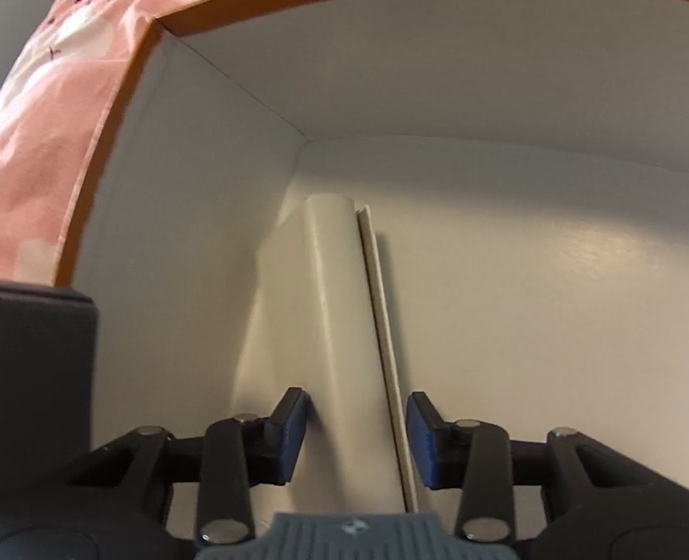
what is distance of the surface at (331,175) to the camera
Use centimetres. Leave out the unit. 22.8
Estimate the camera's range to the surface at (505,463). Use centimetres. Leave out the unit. 7.7
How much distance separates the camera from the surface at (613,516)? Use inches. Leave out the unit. 2.0
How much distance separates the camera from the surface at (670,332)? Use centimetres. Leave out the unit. 14.0
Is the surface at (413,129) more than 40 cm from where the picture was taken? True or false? false
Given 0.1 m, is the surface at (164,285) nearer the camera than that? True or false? false
